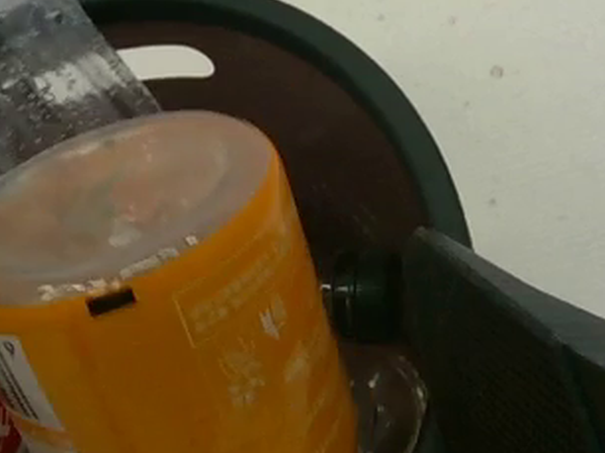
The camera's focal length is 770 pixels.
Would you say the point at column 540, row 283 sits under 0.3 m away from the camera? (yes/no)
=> No
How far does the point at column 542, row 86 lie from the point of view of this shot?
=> 0.450 m
